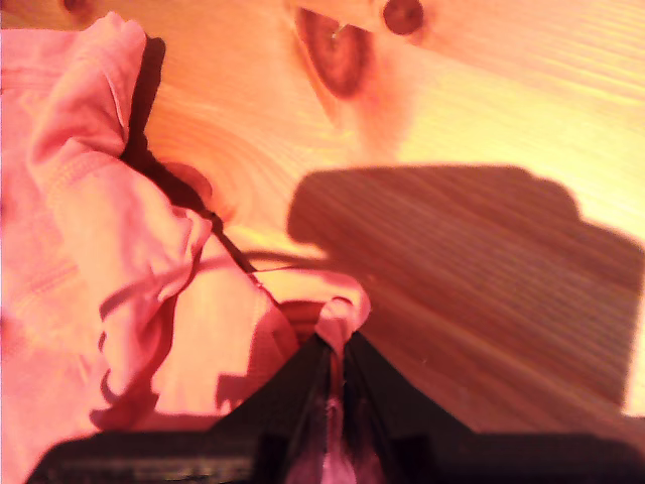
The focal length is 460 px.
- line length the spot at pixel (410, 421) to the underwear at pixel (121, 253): 12.1 centimetres
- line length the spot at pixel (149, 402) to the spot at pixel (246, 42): 14.0 centimetres
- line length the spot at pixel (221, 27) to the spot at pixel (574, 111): 13.3 centimetres
